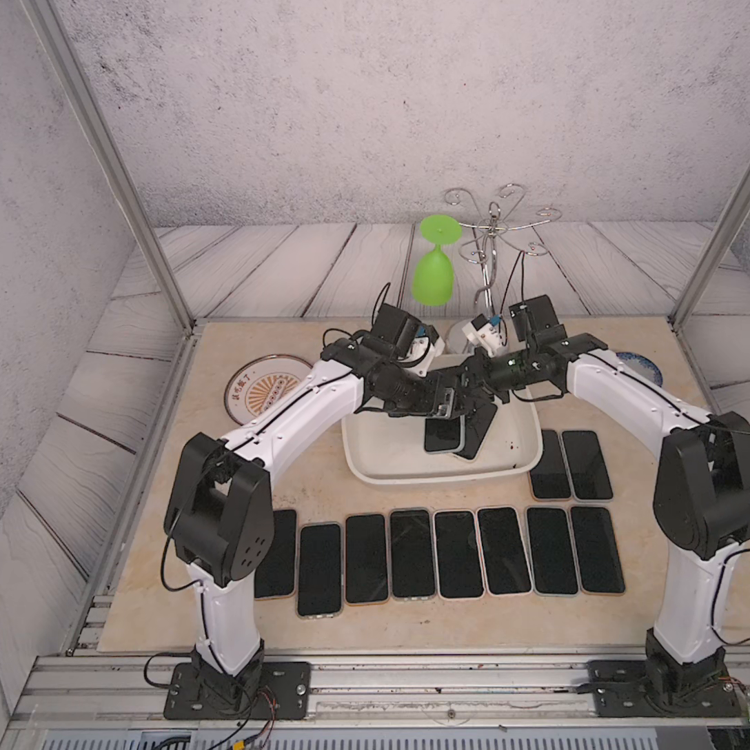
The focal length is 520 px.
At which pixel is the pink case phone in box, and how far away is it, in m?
(583, 448), 1.006 m
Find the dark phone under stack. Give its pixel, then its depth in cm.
(549, 479), 96.6 cm
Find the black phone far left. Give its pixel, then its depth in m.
(320, 553), 0.878 m
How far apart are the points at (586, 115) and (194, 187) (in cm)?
74.0
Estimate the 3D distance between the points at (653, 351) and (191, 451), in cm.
103.0
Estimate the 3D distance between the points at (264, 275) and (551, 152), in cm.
65.7
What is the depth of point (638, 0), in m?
0.784
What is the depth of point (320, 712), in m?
0.738
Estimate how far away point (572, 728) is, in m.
0.722
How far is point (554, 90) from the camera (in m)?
0.883
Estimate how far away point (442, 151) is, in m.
0.969
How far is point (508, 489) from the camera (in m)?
0.952
